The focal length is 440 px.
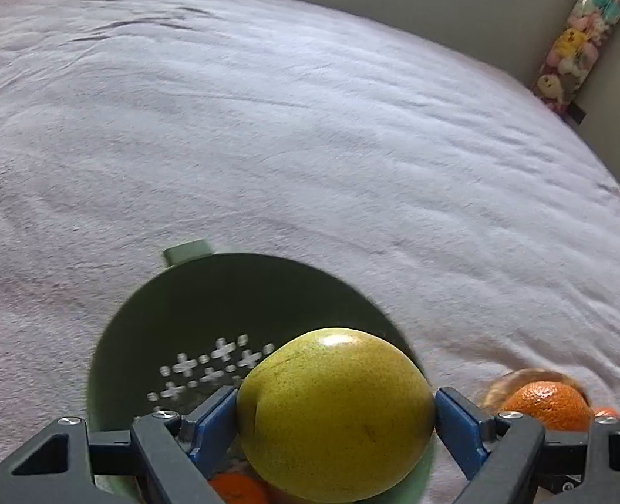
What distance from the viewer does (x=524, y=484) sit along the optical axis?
6.7cm

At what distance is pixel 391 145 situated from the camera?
2.218 ft

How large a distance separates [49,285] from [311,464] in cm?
30.2

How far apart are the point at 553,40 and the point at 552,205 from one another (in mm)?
2078

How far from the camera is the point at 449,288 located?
17.86 inches

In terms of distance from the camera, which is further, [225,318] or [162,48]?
[162,48]

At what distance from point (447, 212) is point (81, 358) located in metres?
0.47

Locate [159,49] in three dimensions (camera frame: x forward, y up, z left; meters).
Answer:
(0.755, 0.397, 0.296)

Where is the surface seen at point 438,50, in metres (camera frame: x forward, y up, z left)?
(1.377, 0.713, -0.435)

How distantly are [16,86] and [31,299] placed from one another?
0.46m

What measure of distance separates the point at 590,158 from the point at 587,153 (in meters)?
0.03

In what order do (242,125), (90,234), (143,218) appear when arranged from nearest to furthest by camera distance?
(90,234)
(143,218)
(242,125)

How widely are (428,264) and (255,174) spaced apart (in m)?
0.23

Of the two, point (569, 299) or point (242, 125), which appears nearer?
point (569, 299)

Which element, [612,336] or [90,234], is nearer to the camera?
[90,234]

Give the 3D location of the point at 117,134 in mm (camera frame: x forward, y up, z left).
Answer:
(509, 153, 246)

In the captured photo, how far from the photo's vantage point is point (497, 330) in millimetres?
425

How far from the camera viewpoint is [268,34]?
970 mm

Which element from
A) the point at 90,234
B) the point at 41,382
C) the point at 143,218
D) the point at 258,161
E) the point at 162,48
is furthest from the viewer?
the point at 162,48

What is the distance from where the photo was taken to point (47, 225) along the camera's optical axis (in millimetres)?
368

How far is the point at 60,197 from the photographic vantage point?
0.40 meters

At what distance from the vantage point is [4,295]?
0.30 m

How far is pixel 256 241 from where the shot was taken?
0.43 metres
